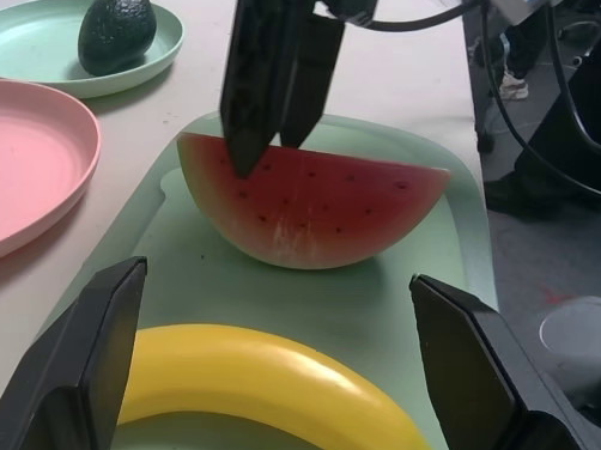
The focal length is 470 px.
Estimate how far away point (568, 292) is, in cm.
124.6
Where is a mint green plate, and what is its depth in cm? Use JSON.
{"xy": [25, 41], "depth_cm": 45.2}
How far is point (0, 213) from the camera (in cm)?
28.1
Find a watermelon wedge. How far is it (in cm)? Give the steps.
Location: (309, 211)
Opposite edges: (190, 193), (416, 225)
Size in the image = √((416 - 190)² + (225 - 193)²) = 228 px
Actual size ≈ 11.0 cm
Distance = focal length × actual size / size in the image = 470 × 11.0 / 228 = 22.7 cm
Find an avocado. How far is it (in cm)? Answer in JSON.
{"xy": [117, 28], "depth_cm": 38.7}
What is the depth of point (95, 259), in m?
0.26
